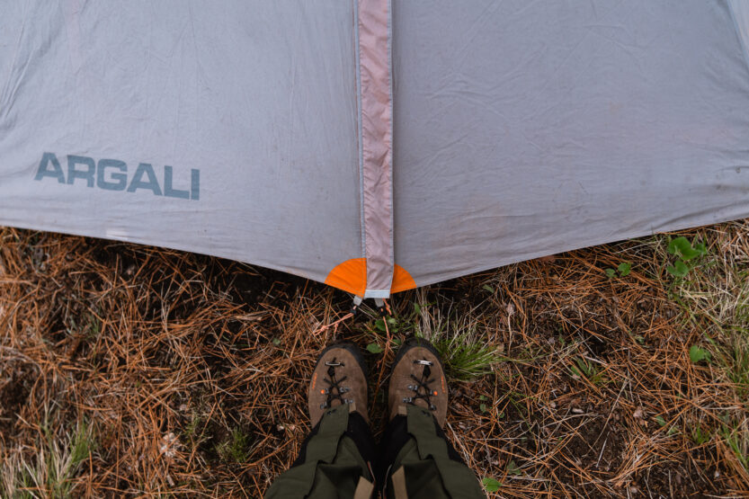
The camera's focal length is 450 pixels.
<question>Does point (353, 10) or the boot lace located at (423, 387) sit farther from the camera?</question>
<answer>Probably the boot lace located at (423, 387).</answer>
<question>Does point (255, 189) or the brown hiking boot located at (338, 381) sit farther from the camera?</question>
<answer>Probably the brown hiking boot located at (338, 381).</answer>
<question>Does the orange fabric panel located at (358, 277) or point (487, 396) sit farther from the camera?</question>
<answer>Probably point (487, 396).</answer>
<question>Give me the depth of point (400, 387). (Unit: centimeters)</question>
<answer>Depth: 88.5 centimeters.</answer>
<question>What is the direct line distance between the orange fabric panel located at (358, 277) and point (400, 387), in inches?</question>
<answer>Best guess: 10.2 inches.</answer>
